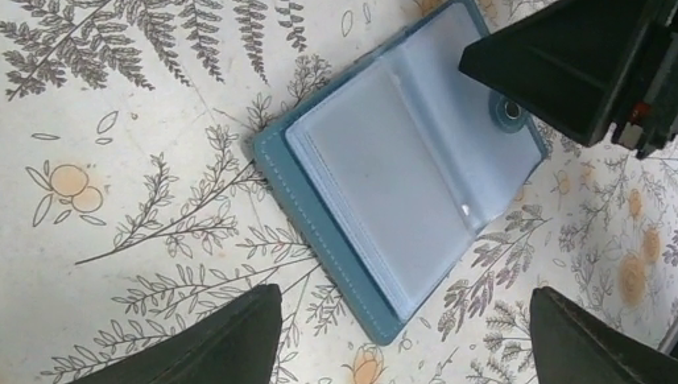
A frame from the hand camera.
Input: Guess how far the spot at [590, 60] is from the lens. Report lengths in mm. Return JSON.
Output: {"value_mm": 223}
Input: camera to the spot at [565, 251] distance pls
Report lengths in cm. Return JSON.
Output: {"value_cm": 33.2}
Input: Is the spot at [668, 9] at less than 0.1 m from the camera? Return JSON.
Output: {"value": false}
